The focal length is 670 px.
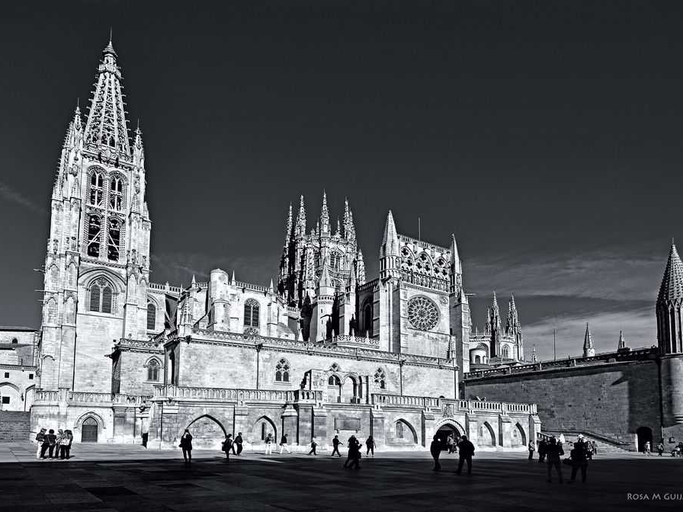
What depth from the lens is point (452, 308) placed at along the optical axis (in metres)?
66.2

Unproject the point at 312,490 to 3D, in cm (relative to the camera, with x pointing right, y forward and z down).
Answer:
(-69, 1611, 564)

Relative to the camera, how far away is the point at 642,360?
4448 cm

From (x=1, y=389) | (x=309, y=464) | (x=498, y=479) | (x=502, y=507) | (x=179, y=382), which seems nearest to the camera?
(x=502, y=507)

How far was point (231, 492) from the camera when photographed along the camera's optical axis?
1528cm

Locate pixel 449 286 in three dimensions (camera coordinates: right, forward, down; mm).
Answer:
(10939, 67686, 3060)

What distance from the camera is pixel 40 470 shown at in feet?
66.6

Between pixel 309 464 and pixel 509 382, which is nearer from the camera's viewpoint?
pixel 309 464

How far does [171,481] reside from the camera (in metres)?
17.5

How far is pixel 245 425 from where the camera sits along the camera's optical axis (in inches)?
1442

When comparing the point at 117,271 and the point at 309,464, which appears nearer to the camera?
the point at 309,464

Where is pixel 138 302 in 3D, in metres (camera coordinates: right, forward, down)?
(-19.04, 63.14, 4.40)

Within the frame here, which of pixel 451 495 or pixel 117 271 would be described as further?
pixel 117 271

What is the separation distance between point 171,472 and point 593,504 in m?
12.1

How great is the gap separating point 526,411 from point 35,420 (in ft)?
108

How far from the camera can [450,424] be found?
44311 millimetres

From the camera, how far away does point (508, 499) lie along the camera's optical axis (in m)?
14.6

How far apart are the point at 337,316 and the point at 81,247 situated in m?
26.5

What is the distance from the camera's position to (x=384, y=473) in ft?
70.1

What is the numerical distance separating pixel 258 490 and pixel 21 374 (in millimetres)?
71249

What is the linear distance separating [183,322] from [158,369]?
410 cm

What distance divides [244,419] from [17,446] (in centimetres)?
1200

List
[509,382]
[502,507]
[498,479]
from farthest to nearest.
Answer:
[509,382] → [498,479] → [502,507]
